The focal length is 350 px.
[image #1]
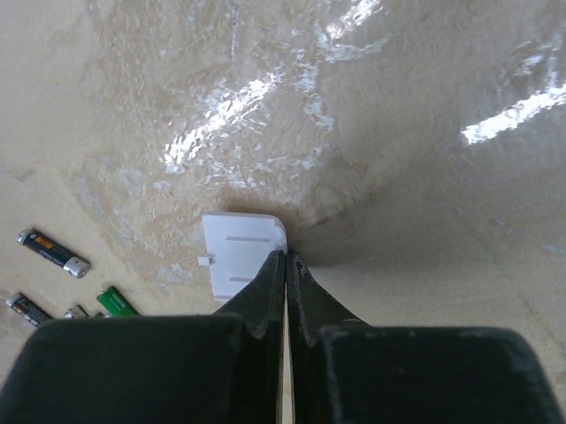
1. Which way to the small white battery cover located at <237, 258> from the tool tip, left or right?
left
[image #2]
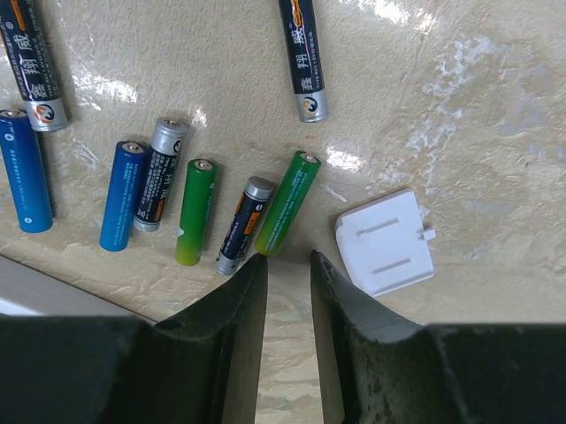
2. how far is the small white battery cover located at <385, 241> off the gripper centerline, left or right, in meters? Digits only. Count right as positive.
+0.041
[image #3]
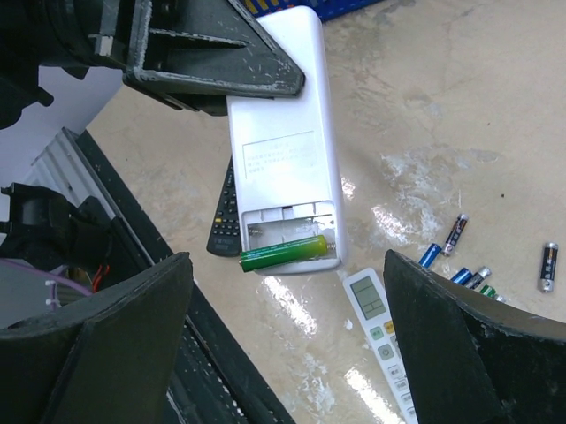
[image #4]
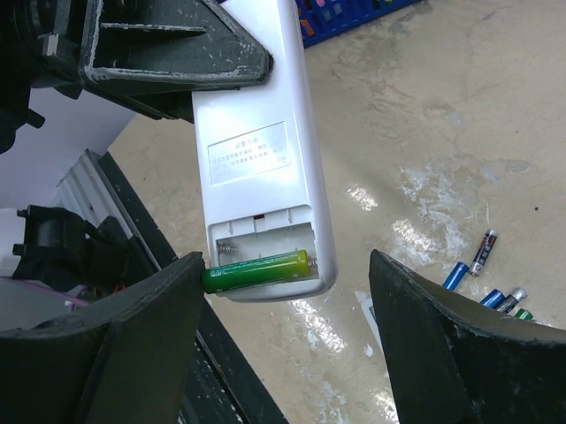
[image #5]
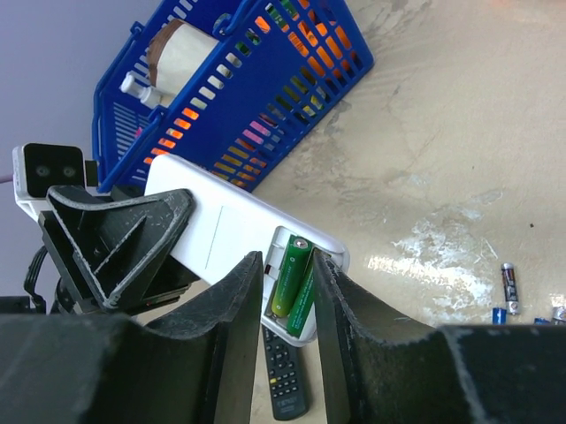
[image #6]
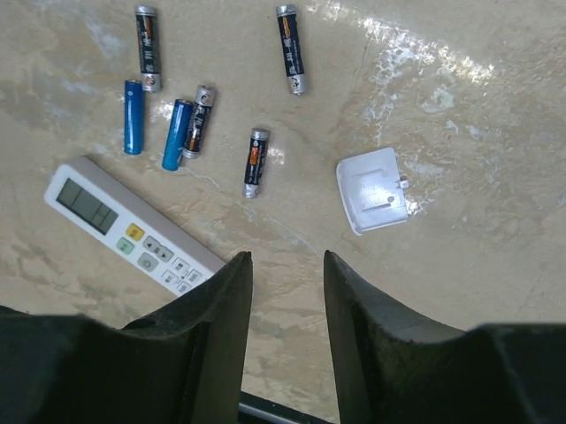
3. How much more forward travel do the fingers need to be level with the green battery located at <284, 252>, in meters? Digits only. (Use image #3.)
0.012
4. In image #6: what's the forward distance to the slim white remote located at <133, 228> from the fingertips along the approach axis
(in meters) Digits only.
0.054
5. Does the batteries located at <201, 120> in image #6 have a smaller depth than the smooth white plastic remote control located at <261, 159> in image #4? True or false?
false
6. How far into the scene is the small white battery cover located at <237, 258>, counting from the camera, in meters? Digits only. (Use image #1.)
0.151
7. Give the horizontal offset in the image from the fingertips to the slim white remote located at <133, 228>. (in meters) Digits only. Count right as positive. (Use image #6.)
-0.098
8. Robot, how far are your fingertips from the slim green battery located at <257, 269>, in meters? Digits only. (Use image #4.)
0.019
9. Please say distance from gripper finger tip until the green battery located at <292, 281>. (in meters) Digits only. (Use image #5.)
0.011
